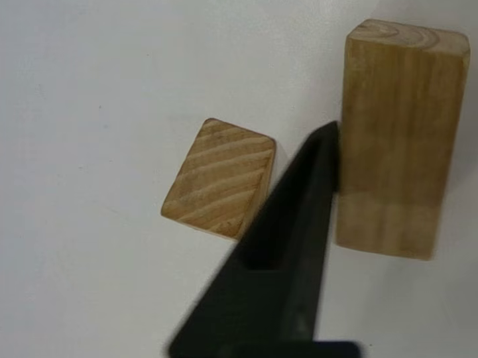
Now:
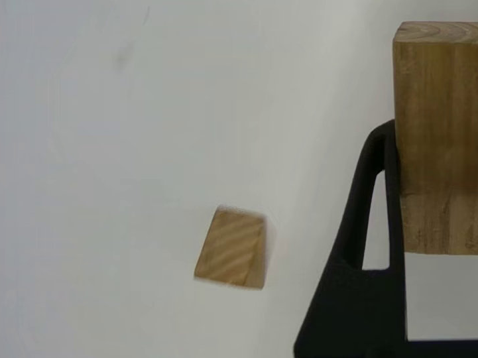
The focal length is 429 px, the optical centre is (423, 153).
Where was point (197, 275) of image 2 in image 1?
[164, 213]
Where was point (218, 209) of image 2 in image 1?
[207, 122]
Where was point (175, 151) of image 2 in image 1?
[154, 20]
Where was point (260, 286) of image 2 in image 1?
hidden
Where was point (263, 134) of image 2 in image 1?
[295, 10]
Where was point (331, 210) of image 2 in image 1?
hidden
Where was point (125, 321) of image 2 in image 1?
[53, 267]
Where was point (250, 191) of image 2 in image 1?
[260, 98]
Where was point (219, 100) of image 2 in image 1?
out of view
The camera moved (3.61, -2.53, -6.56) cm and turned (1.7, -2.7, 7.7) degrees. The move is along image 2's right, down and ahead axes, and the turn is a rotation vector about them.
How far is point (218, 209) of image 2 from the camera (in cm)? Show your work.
In image 1: (207, 122)
Lens distortion: small
Corrected for the turn = (207, 122) rotated by (-1.7, 2.7, -7.7) degrees = (231, 162)
Disparity in y = 162 − 209 = -47 px
Pixels from centre = 162 − 153 = 9 px
Depth = (focal length × move down − pixels from centre × move ahead) ÷ disparity = (429 × (-2.53) − 9 × (-6.56)) ÷ (-47) = (-1085.37 − (-59.04)) ÷ (-47) = -1026.33 ÷ (-47) = 21.8 cm
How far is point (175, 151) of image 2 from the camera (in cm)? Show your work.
In image 1: (154, 20)
Lens distortion: small
Corrected for the turn = (154, 20) rotated by (-1.7, 2.7, -7.7) degrees = (169, 72)
Disparity in y = 72 − 151 = -79 px
Pixels from centre = 72 − 153 = -81 px
Depth = (focal length × move down − pixels from centre × move ahead) ÷ disparity = (429 × (-2.53) − (-81) × (-6.56)) ÷ (-79) = (-1085.37 − 531.36) ÷ (-79) = -1616.73 ÷ (-79) = 20.5 cm
